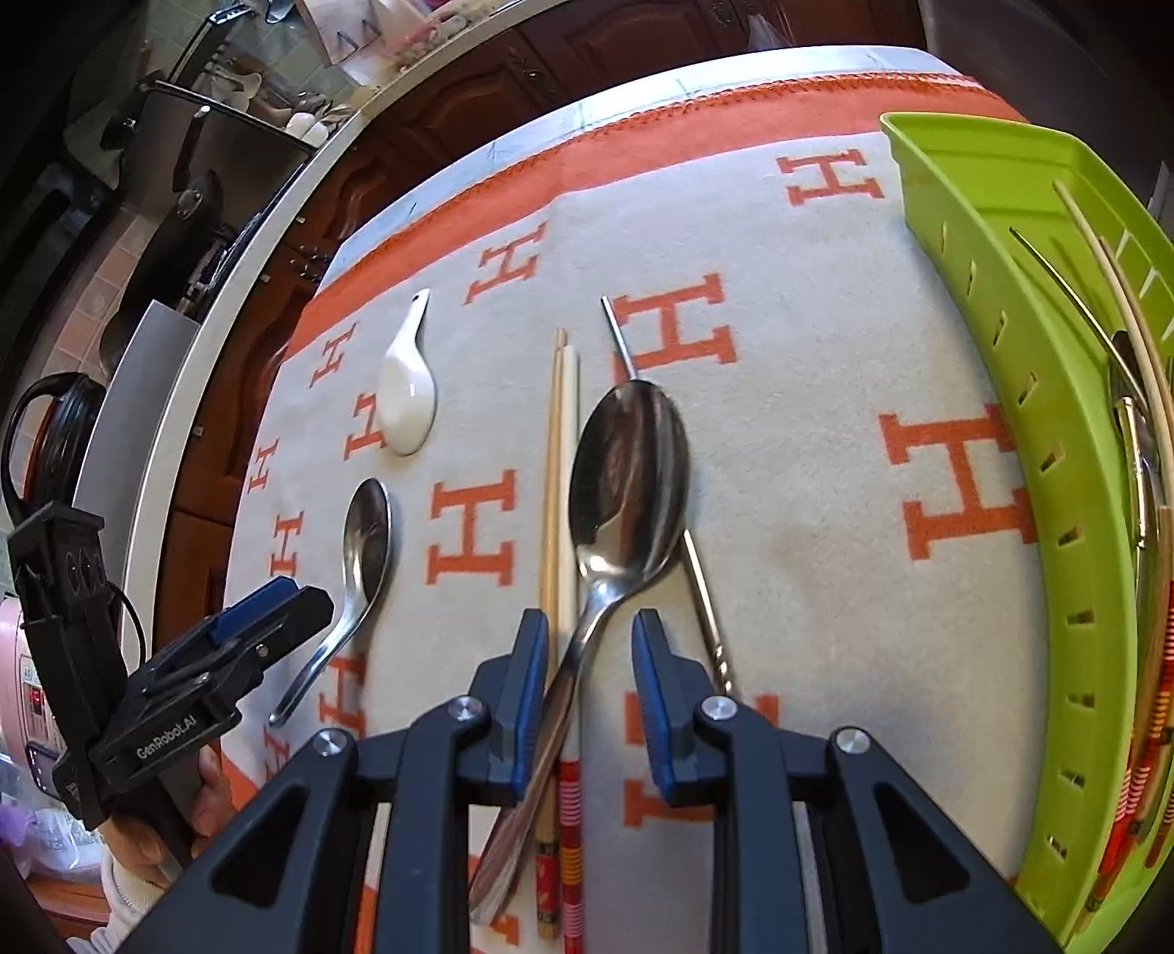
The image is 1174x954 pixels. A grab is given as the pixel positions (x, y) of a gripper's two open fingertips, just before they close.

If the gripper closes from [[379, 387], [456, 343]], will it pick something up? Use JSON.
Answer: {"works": true}

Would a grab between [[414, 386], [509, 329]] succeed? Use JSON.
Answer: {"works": false, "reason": "finger_hits_object"}

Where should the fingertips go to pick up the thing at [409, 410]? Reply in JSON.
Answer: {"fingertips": [[372, 403], [460, 341]]}

